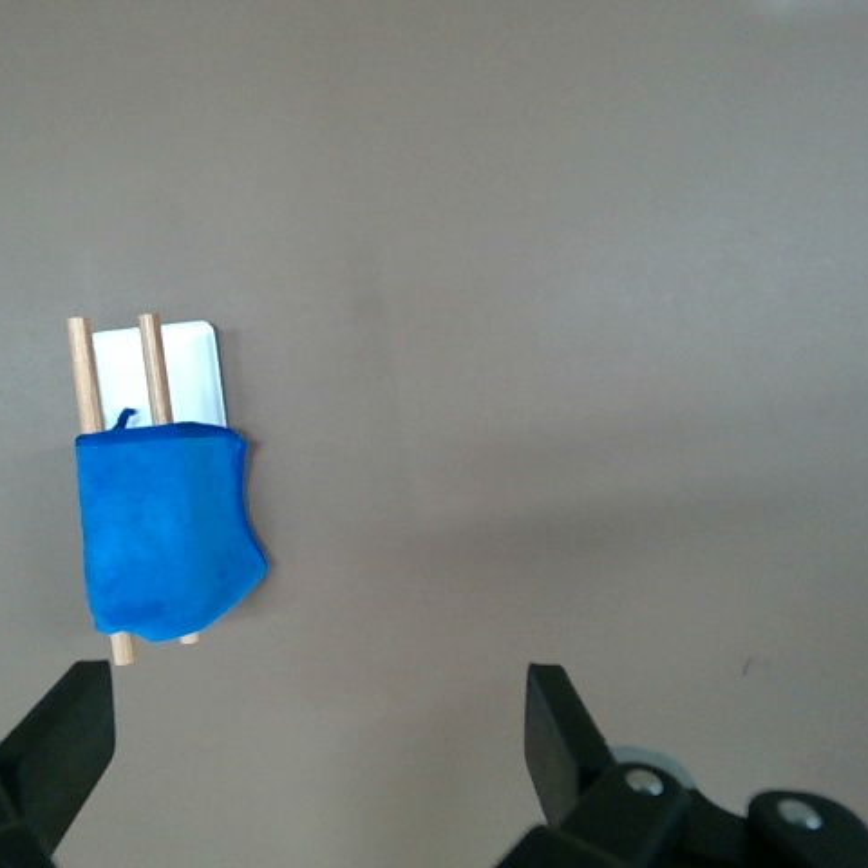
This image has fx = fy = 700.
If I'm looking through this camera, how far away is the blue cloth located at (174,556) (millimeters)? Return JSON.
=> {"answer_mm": 503}
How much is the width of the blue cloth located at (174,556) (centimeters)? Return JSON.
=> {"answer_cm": 13.4}
